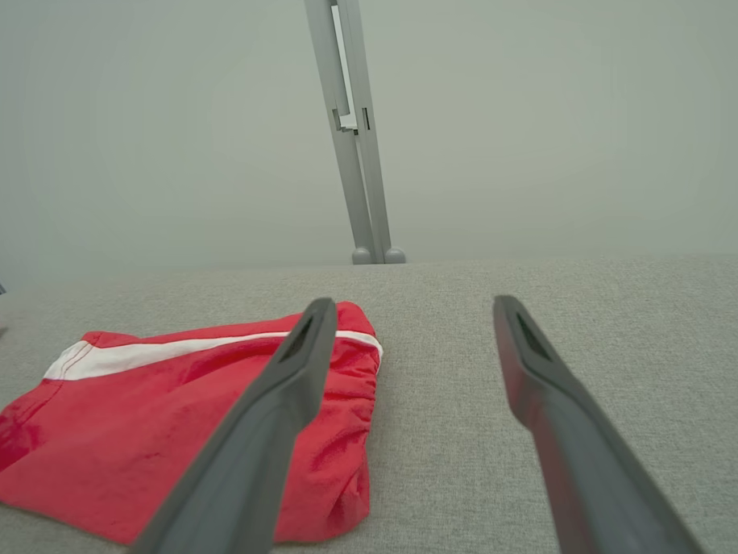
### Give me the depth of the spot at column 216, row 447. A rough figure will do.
about 7 cm

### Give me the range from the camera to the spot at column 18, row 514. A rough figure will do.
about 26 cm

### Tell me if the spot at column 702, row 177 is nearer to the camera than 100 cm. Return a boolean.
true

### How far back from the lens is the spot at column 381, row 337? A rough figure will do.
about 35 cm

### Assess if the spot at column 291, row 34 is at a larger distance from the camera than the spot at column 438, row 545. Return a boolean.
true

